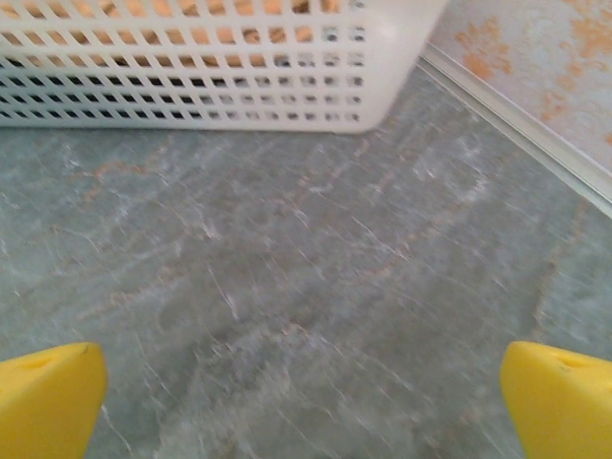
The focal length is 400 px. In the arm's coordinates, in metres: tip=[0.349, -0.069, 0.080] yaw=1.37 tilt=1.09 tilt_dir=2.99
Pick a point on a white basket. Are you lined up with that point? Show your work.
White basket: at (203, 50)
Where the gripper would land if it went straight down: (320, 412)
Error right in the picture ≈ -0.042 m
Error up in the picture ≈ 0.128 m
Picture right, in the arm's axes = (cos(yaw), sin(yaw)) = (cos(1.37), sin(1.37)) = (0.199, 0.980)
Picture up, in the arm's axes = (-sin(yaw), cos(yaw)) = (-0.980, 0.199)
Move = error right × picture right + error up × picture up = -0.042 × (0.199, 0.980) + 0.128 × (-0.980, 0.199) = (-0.134, -0.016) m
Target = tip + move = (0.349, -0.069) + (-0.134, -0.016) = (0.215, -0.085) m
Distance to move = √((-0.134)² + (-0.016)²) = 0.135 m
Lined up (within 0.02 m)? 0.135 ≥ 0.02, so no
